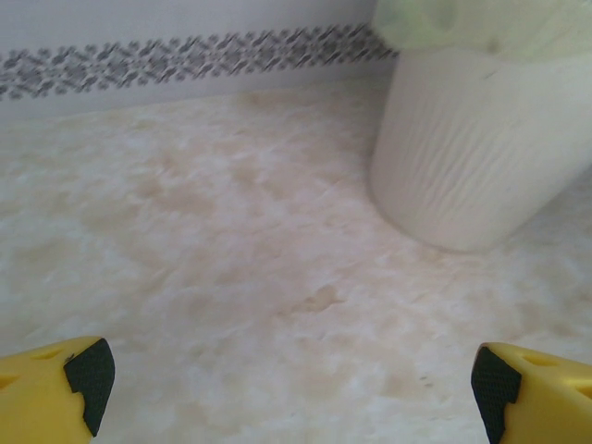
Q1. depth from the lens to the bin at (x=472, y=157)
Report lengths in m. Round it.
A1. approximately 0.35 metres

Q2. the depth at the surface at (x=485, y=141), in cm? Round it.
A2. approximately 34 centimetres

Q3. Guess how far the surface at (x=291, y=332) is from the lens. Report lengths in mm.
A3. approximately 387 millimetres

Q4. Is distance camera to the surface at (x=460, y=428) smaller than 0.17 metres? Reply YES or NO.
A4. NO

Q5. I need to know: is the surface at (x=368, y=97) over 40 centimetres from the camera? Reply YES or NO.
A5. YES

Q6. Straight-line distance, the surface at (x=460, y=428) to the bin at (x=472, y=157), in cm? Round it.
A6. approximately 26 centimetres

